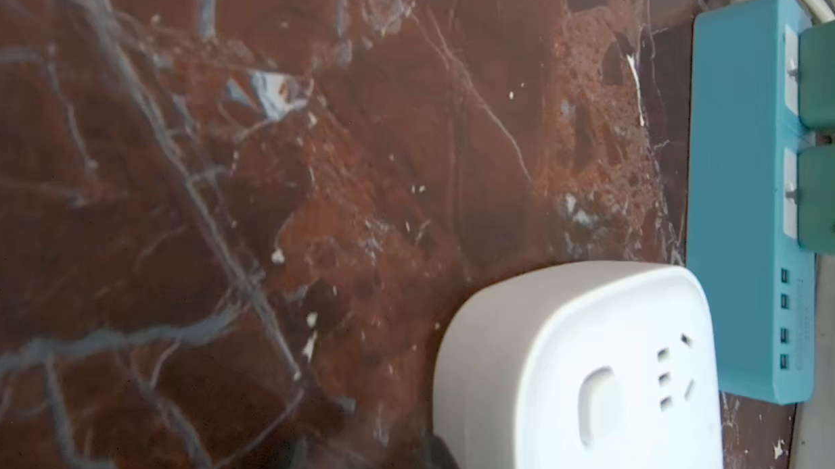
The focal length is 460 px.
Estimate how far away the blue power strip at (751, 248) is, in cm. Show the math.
Real span ≈ 15.5 cm
Opposite edges: (751, 0), (751, 397)
Apparent span = 397 - 0 = 397 px
Distance from the camera = focal length * real span / apparent span = 460 * 15.5 / 397 = 18.0 cm
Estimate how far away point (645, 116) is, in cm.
18.8
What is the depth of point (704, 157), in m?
0.20
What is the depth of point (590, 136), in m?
0.17
